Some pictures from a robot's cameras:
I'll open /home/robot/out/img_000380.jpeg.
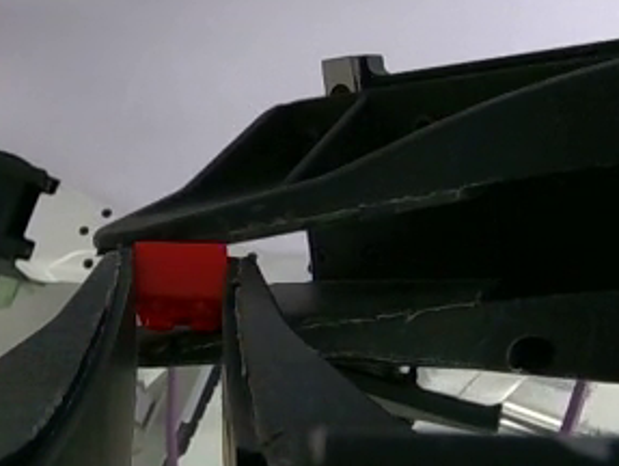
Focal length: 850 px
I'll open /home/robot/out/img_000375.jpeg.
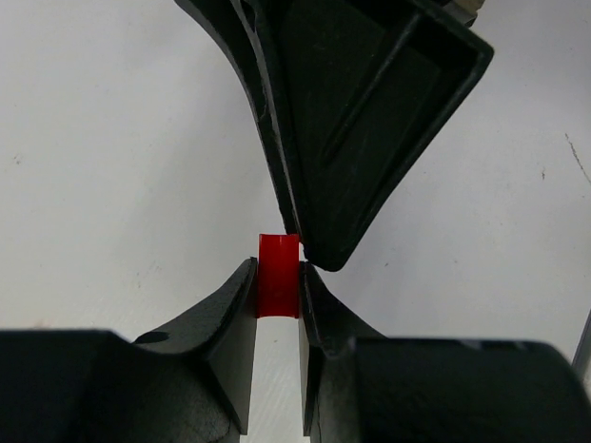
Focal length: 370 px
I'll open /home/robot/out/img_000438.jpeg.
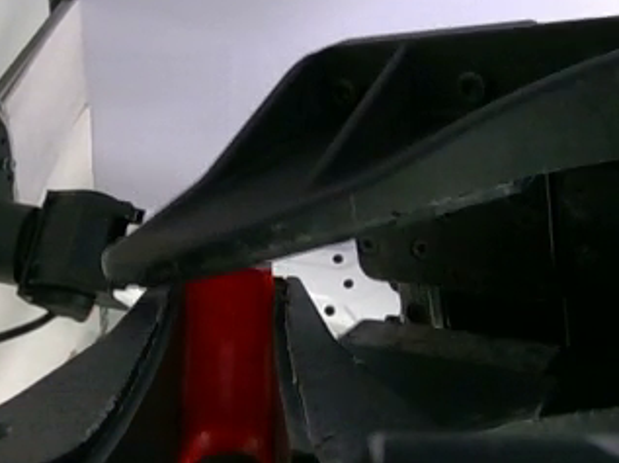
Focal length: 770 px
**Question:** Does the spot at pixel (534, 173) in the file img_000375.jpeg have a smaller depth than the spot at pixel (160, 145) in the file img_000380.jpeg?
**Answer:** Yep.

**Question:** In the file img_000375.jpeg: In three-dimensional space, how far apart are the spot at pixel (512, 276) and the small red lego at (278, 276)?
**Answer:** Around 32.1 centimetres.

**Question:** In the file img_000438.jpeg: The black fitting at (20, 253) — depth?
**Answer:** Around 54.4 centimetres.

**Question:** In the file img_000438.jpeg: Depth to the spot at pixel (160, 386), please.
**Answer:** Around 8.9 centimetres.

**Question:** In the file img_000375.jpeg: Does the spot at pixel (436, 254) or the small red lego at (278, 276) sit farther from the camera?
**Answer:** The spot at pixel (436, 254).

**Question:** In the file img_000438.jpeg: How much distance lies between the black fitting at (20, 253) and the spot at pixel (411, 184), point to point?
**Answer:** Around 47.8 centimetres.

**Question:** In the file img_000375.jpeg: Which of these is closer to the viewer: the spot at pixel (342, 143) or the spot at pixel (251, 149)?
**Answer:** The spot at pixel (342, 143).

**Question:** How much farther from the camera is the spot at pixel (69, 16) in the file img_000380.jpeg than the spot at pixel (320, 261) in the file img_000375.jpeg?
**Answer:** 66.0 centimetres.

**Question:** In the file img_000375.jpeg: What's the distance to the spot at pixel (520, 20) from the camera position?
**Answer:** Around 42.5 centimetres.

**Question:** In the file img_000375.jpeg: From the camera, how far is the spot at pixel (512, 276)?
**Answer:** Around 35.8 centimetres.

